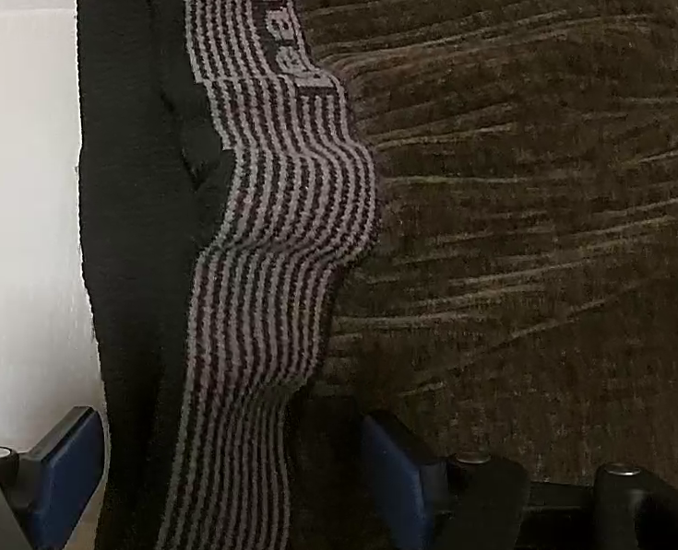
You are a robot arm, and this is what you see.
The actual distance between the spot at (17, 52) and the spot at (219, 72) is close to 7cm.
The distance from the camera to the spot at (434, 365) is 18cm.
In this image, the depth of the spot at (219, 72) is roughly 18cm.
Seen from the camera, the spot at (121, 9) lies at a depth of 19cm.
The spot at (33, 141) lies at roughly 18cm from the camera.
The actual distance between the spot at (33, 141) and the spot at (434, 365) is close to 13cm.
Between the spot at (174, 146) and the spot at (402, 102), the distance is 7cm.
